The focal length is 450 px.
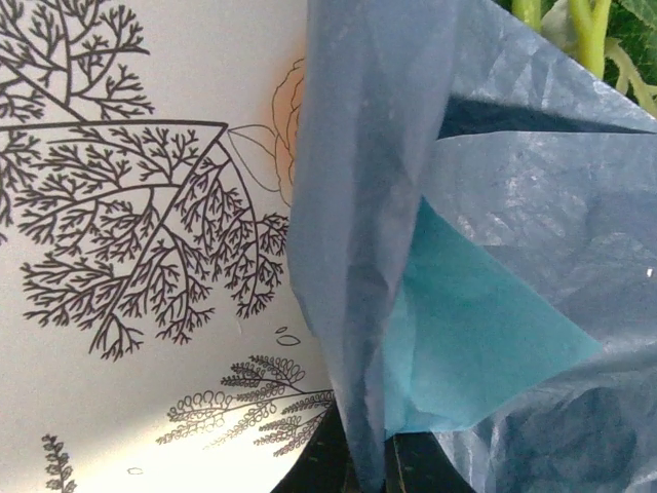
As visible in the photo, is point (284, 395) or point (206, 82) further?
point (284, 395)

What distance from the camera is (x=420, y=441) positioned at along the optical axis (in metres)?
0.07

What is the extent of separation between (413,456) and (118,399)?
0.188ft

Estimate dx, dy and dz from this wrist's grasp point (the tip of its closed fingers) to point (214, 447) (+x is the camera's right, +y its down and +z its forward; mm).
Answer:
(-35, 10, 5)

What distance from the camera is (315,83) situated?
0.09 meters

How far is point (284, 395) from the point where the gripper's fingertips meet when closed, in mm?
24

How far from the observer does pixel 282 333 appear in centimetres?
10.3

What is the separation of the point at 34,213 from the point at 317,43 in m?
0.06

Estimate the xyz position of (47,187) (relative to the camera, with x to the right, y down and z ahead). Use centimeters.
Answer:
(-4.5, -0.9, 7.5)

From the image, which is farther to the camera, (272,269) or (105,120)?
(272,269)

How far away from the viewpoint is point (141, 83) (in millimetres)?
78

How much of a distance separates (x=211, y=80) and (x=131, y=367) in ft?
0.18

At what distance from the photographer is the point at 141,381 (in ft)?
0.29

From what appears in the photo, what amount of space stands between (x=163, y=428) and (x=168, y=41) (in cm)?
7.4

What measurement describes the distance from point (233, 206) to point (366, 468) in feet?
0.18

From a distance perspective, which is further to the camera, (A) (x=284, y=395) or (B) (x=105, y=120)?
(A) (x=284, y=395)

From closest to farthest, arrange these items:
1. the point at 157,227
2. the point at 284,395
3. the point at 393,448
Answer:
the point at 393,448 < the point at 157,227 < the point at 284,395

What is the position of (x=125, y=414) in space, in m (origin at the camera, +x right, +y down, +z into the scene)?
(-0.039, 0.032, 0.088)

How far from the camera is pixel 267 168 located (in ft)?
0.31

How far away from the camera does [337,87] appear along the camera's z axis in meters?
0.09

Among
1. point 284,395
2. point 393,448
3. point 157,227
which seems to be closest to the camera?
point 393,448

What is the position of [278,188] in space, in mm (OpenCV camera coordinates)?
(-10, -12, 96)

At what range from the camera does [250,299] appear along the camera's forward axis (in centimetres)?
9.7

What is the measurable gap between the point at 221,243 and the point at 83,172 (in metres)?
0.03

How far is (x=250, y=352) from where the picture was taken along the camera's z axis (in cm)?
10.0
